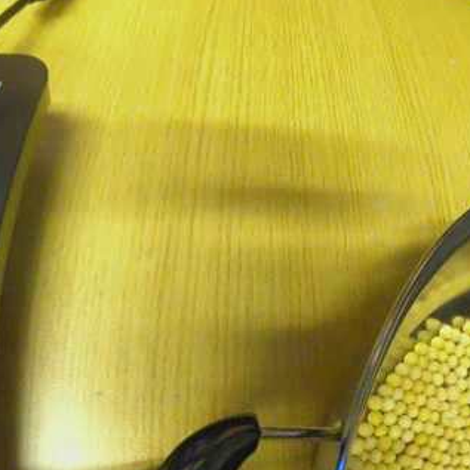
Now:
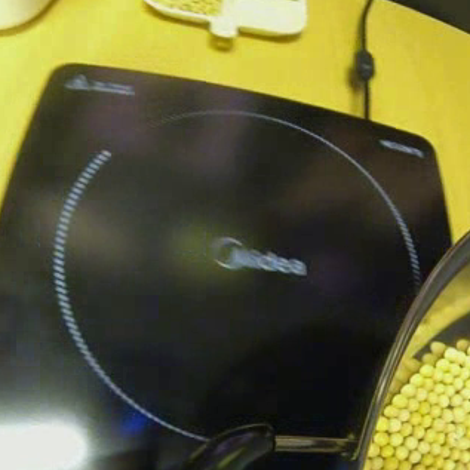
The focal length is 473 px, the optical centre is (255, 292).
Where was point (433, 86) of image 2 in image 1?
out of view
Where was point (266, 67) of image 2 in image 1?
out of view
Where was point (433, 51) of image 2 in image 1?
out of view
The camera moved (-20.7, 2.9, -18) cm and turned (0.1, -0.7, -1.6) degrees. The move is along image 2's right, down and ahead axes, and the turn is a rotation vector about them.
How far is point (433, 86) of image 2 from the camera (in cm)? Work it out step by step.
In image 1: out of view, so can't triangulate
Depth ≈ 43.3 cm
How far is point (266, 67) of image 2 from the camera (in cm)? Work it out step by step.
In image 1: out of view, so can't triangulate
Depth ≈ 36.6 cm
